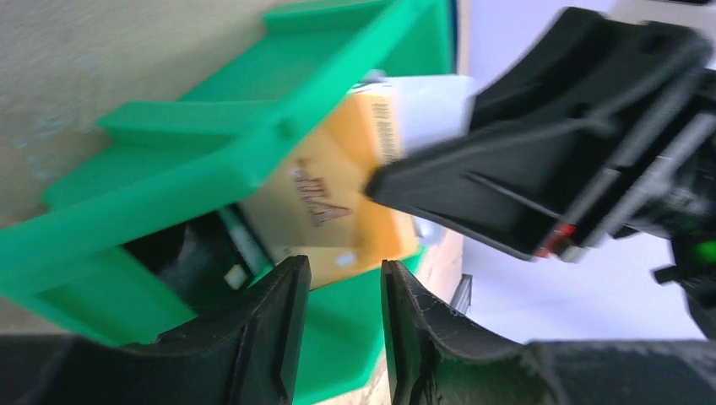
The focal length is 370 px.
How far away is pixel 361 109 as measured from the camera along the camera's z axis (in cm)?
12.4

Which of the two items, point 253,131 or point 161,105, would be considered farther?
point 161,105

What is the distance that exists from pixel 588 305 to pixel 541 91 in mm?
625

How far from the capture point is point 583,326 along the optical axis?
663 mm

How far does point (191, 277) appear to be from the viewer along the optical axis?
0.15 meters

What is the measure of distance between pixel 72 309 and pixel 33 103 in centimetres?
6.0

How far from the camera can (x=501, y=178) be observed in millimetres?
147

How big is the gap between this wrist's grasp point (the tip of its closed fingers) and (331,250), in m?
0.01

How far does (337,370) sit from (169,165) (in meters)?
0.12

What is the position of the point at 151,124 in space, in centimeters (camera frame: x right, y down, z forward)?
(-5.9, -2.2, 10.1)

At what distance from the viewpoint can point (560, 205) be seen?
0.15m

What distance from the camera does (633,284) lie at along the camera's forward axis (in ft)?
1.91

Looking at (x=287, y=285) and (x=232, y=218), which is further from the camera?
(x=232, y=218)

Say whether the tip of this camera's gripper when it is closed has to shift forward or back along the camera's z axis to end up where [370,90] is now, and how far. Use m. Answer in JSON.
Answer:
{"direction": "back", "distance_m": 0.027}

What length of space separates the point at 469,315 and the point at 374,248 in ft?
2.36

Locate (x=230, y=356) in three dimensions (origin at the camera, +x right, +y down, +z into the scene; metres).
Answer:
(-0.023, 0.026, 0.062)

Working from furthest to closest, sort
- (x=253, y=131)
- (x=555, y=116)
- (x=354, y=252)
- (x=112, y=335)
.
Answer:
1. (x=354, y=252)
2. (x=555, y=116)
3. (x=112, y=335)
4. (x=253, y=131)

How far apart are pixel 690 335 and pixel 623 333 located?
0.09 metres

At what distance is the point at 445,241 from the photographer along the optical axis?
0.54 m

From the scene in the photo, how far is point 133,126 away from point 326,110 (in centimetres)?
5.7

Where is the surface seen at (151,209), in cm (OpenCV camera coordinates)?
(-4.4, 0.1, 7.6)

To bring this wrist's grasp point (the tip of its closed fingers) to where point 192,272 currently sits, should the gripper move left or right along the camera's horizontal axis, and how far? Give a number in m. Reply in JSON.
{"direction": "left", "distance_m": 0.062}

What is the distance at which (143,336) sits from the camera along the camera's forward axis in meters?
0.11

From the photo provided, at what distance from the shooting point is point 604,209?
151 millimetres

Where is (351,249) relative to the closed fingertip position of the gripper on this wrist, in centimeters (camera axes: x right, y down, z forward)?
(0.2, -0.5, 1.1)

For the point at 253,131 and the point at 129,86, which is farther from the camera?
the point at 129,86

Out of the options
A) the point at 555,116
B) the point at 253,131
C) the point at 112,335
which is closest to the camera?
the point at 253,131
